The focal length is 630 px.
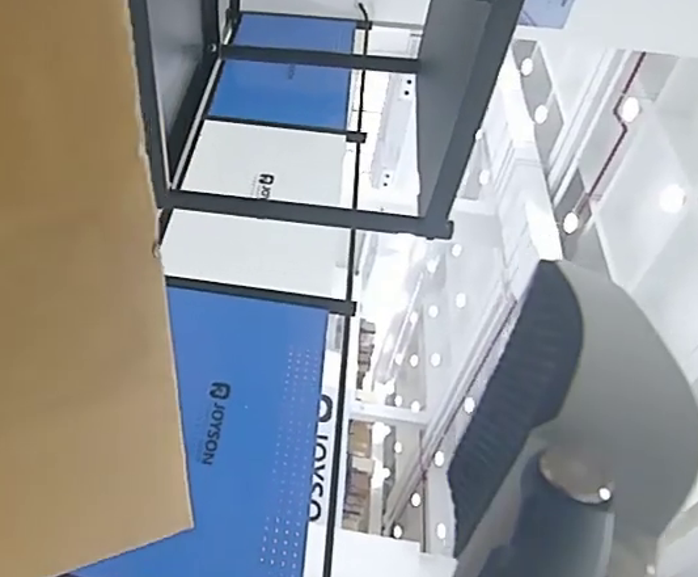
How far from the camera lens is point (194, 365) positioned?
2.735 meters

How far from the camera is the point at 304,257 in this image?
317.2 centimetres

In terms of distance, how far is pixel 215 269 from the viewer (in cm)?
301.9

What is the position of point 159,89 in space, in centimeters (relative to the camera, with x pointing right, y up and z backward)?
(-20.0, 19.5, -61.7)

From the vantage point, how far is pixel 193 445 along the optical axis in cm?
253.1

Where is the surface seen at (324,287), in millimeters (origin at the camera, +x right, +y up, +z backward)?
(-157, -49, -3088)

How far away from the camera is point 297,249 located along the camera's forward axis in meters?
3.194

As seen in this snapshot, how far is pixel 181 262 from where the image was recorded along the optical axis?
2.997 metres

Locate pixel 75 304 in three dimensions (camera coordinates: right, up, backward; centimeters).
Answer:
(-6.3, -0.6, -13.4)

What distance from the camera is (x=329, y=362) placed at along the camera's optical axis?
2.888 m

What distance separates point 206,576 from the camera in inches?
89.16

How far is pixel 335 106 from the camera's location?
3.767 m
